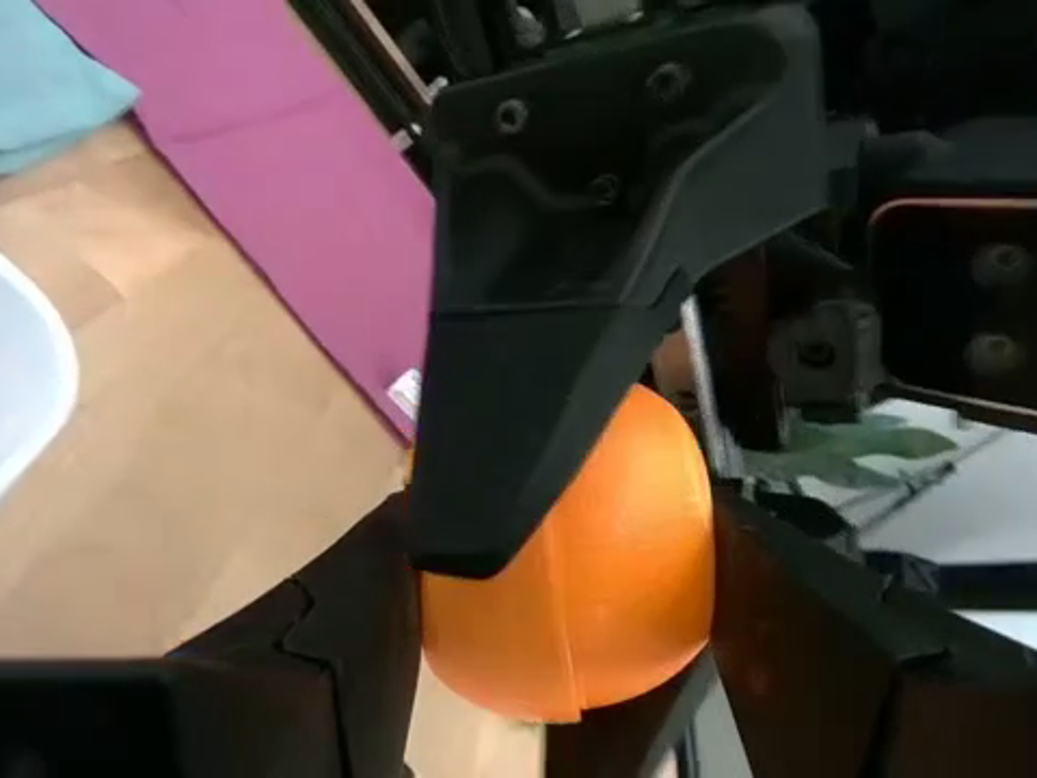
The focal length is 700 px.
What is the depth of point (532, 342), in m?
0.09
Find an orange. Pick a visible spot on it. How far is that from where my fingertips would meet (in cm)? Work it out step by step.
Where the fingertips would meet: pixel (544, 518), depth ≈ 11.0 cm
Orange: pixel (556, 638), depth ≈ 8.6 cm
Ahead = object depth − fingertip depth = 8.6 − 11.0 = -2.4 cm
Right of the fingertips ≈ -0.1 cm
Down from the fingertips ≈ 1.1 cm
Distance = √(ahead² + right² + down²) = √((-2.4)² + (-0.1)² + 1.1²) = 2.6 cm
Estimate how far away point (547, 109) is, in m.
0.11
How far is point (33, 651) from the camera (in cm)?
18.6
